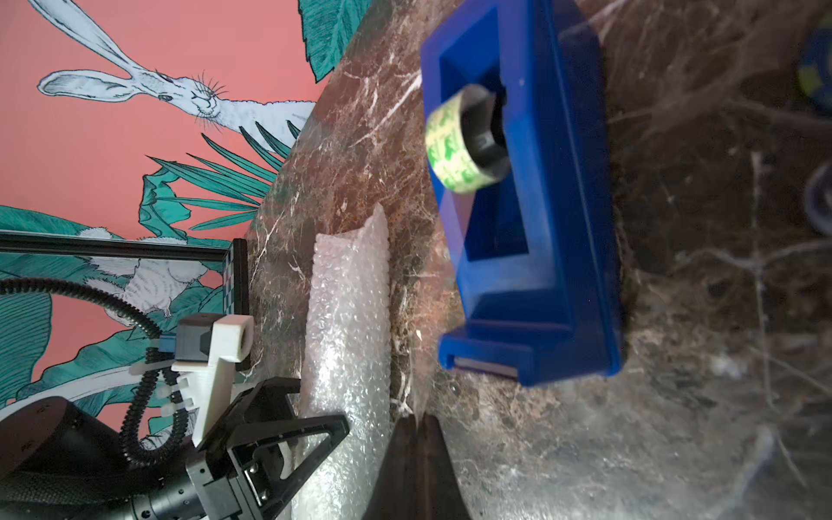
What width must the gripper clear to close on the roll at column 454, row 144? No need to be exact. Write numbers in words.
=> Three centimetres.
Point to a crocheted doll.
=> Not found.
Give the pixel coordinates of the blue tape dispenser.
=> column 554, row 224
